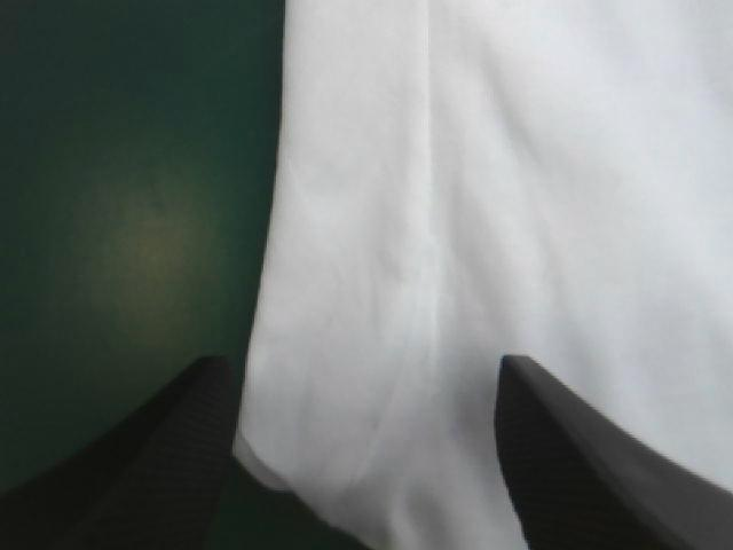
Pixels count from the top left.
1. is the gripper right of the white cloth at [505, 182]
No.
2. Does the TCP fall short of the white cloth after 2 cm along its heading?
Yes.
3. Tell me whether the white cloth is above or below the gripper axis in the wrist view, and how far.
Up by 4 cm.
